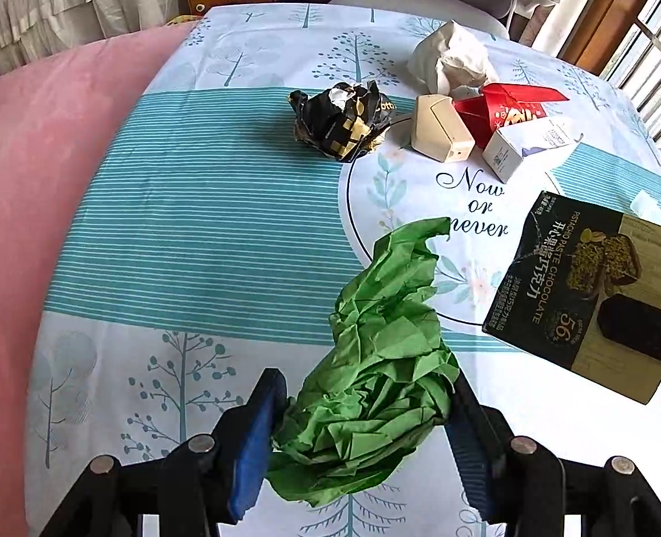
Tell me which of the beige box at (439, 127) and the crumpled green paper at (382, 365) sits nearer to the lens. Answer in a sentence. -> The nearer one is the crumpled green paper.
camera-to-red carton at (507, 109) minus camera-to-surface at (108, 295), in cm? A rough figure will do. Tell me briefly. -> 4 centimetres behind.
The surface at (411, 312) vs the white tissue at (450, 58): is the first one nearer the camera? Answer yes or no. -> yes
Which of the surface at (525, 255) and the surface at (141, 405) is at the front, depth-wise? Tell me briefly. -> the surface at (525, 255)
